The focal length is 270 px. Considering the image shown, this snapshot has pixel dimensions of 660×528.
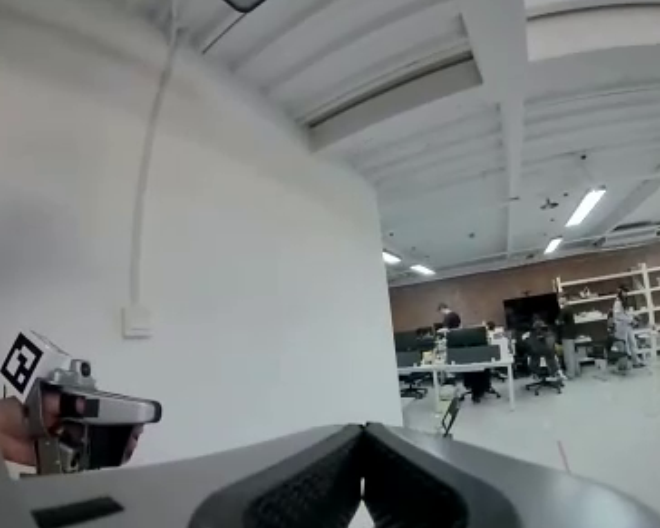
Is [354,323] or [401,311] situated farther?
[401,311]

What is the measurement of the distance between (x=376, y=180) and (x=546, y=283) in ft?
13.147

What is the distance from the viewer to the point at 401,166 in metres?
2.374

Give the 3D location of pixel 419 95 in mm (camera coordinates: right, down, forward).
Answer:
(476, -965, 1386)

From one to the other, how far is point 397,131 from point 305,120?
0.681 m

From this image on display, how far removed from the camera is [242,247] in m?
1.206

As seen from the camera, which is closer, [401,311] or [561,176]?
[561,176]

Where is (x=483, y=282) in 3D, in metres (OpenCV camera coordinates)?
(2.848, 0.304, 4.618)

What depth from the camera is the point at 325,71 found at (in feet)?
4.561

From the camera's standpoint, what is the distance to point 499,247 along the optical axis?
4.682 meters

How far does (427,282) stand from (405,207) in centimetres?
238.8

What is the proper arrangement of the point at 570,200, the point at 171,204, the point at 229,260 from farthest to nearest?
the point at 570,200 > the point at 229,260 > the point at 171,204

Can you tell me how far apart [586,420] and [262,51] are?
4.634 metres

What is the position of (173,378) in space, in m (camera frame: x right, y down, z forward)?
(-0.533, 0.366, 0.826)

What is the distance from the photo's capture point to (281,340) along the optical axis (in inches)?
49.91

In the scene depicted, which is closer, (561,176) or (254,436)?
(254,436)

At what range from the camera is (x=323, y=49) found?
124.9cm

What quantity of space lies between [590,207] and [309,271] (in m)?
2.989

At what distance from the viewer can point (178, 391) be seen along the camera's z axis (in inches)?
32.59

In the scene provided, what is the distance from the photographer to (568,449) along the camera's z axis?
1.761 m

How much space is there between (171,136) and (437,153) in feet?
6.535

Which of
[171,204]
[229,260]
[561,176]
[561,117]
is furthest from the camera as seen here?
[561,176]

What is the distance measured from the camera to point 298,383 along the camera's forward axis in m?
1.280
